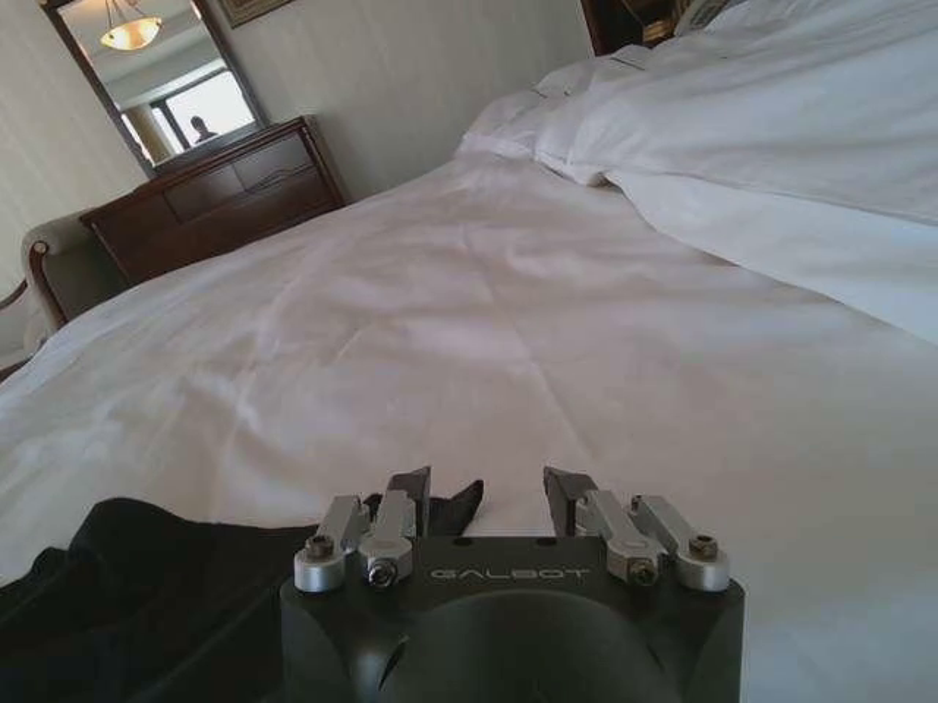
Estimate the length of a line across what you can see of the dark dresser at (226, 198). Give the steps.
True size ≈ 115.3 cm
Endpoints: (105, 247), (326, 159)
Size in the image = √((326 - 105)² + (247 - 159)²) = 238 px
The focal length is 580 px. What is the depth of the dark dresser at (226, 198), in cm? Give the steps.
Distance = focal length × true size / size in the image = 580 × 115.3 / 238 = 281.0 cm
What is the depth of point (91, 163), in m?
3.03
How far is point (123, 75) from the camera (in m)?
2.87
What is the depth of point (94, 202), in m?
3.11
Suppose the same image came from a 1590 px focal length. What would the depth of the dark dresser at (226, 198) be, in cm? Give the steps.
Distance = focal length × true size / size in the image = 1590 × 115.3 / 238 = 770.3 cm
